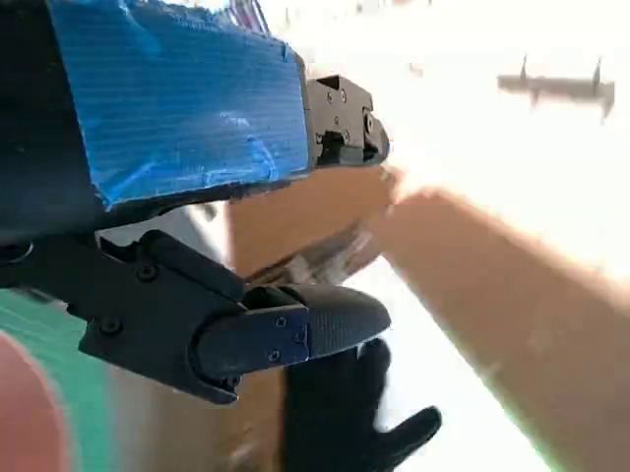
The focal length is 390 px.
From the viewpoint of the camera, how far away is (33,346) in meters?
0.42

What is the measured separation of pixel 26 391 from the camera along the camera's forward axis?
28.2 cm

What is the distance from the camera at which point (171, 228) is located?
96.5 cm

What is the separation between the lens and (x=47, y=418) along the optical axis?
282mm

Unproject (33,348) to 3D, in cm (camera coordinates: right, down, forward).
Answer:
(-30.7, 12.1, 41.9)

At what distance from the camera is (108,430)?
1.535 feet

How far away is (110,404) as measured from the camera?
0.49 metres

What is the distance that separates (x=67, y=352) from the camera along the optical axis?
0.46 meters

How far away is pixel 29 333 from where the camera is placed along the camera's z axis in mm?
423

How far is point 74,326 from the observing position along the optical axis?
498 mm
